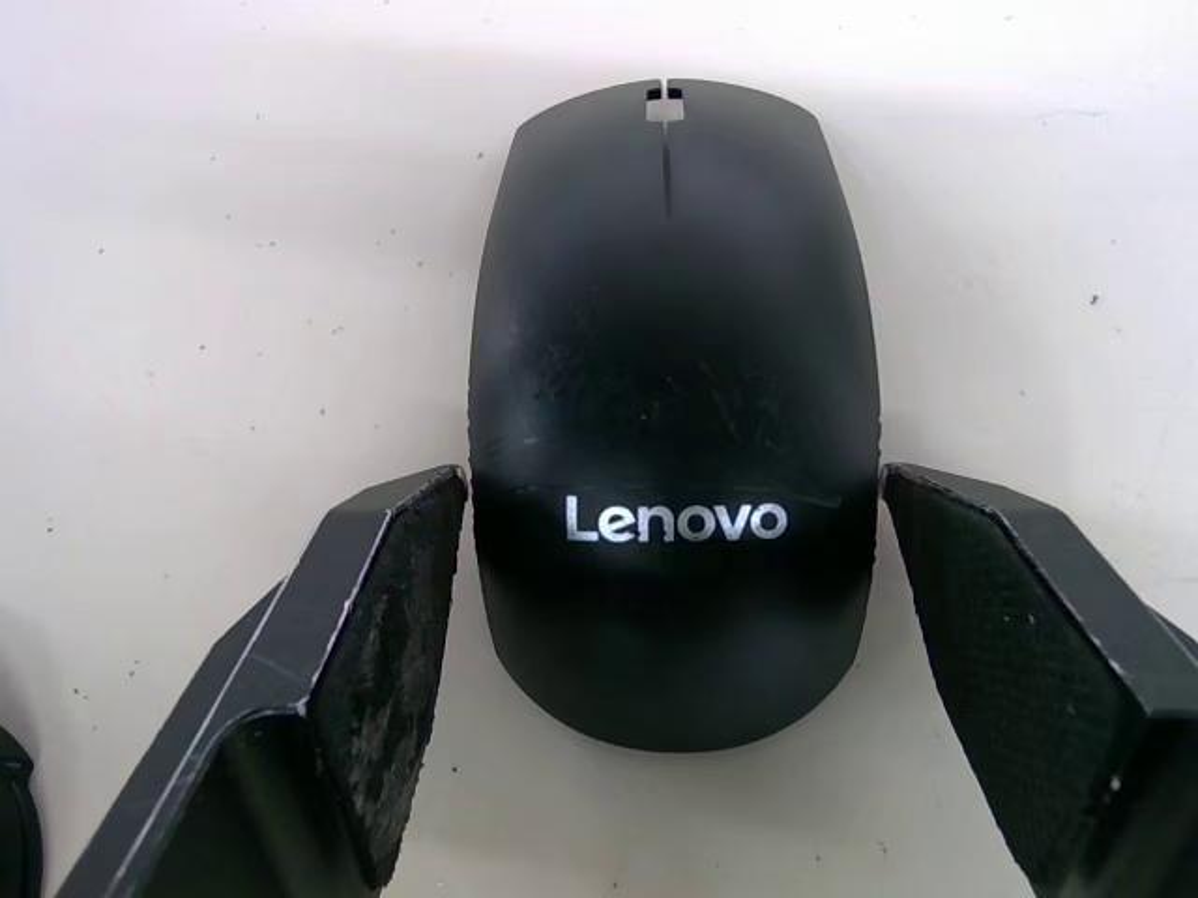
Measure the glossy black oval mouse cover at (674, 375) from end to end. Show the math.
Real size ≈ 9.8 cm
Opposite edges: (674, 81), (674, 749)
Size in pixels = 749 − 81 = 668 px
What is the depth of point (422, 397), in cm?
11.6
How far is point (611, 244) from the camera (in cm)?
9.8
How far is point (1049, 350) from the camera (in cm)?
11.3
